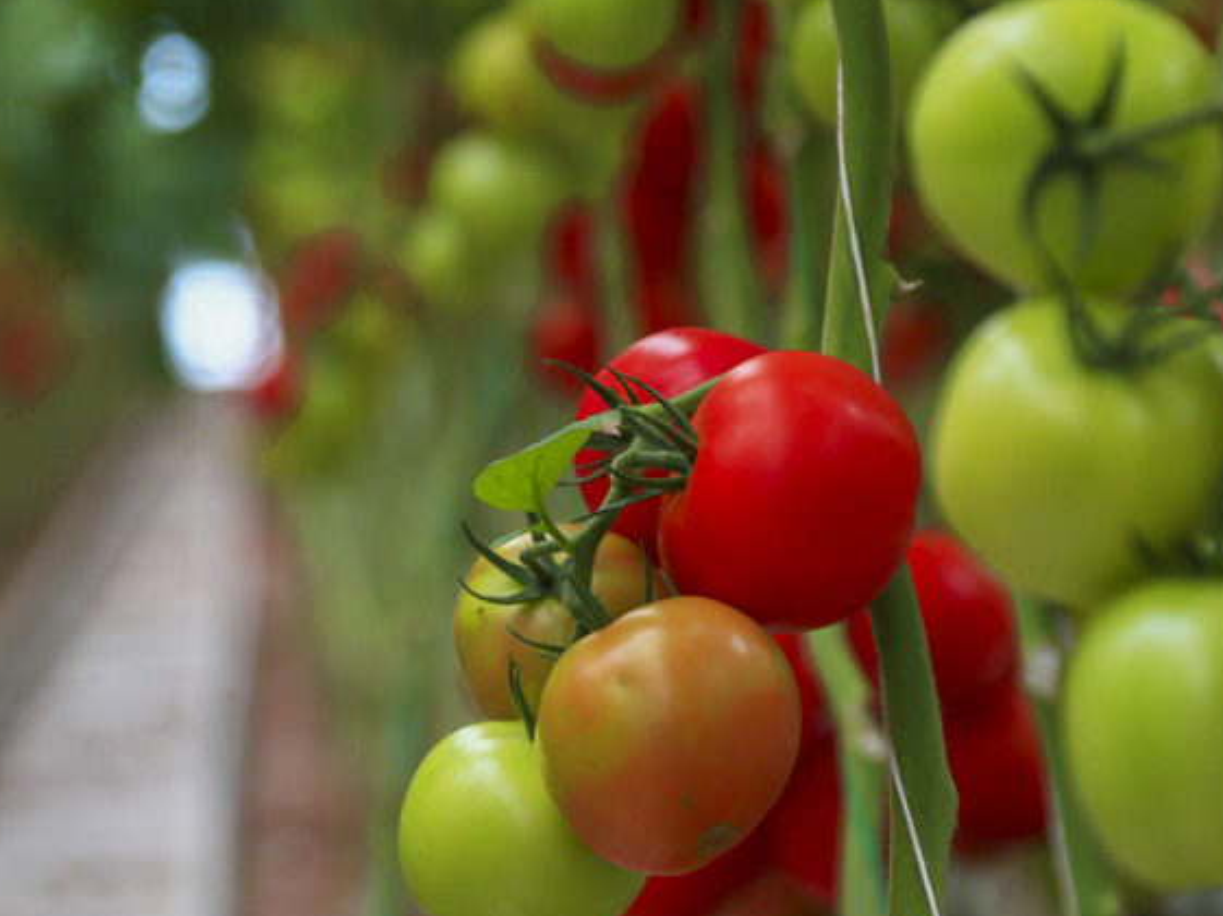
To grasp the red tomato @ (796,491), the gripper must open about six centimetres.
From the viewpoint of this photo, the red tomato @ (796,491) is sixty-eight centimetres away.
